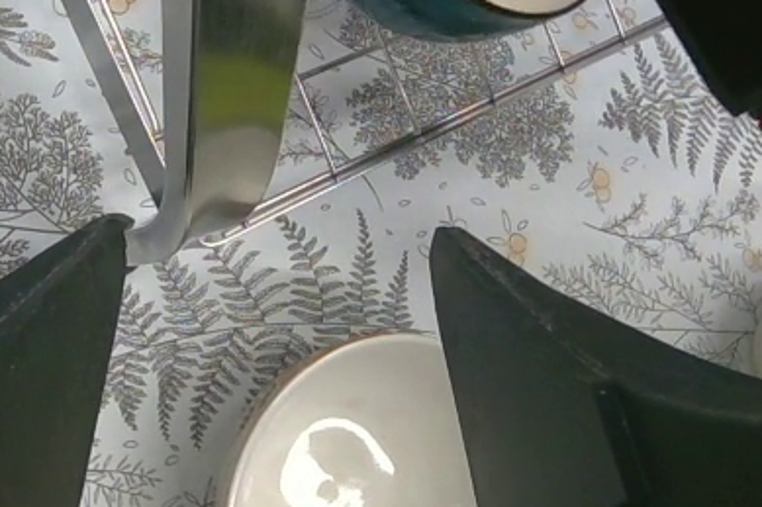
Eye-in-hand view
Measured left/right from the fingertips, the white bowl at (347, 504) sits 2.6 centimeters right.
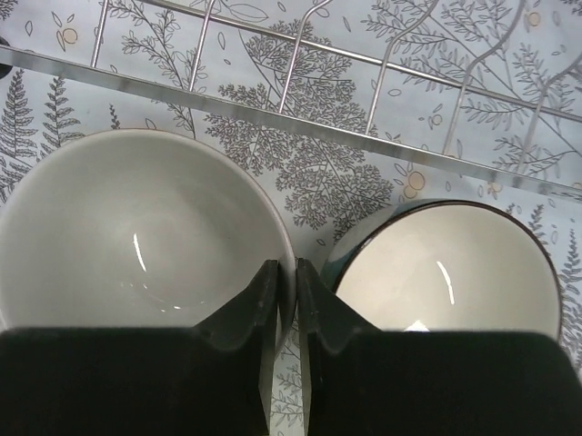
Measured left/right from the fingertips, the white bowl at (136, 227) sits 7.3 centimeters left.
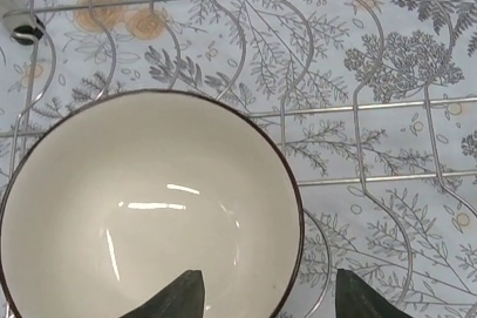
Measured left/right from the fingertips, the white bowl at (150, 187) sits 5.1 centimeters left.
